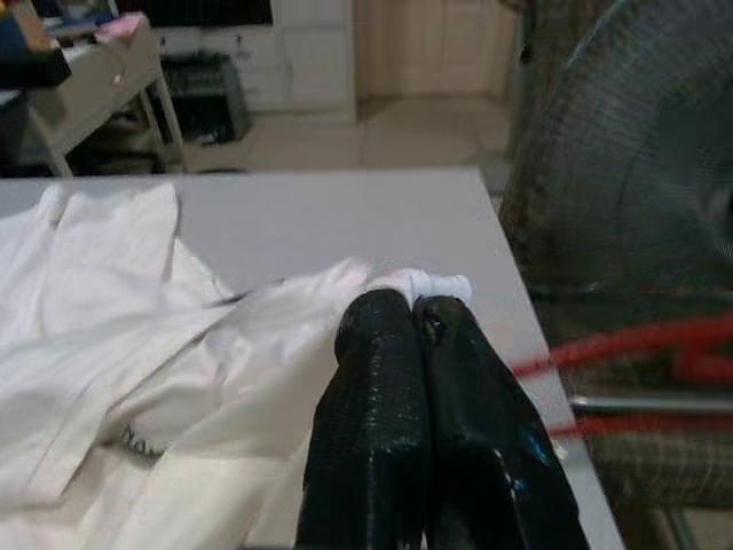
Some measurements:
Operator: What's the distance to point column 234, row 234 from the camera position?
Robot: 43.8 centimetres
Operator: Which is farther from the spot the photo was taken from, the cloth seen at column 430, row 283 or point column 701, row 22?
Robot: point column 701, row 22
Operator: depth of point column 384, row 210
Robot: 46.6 centimetres
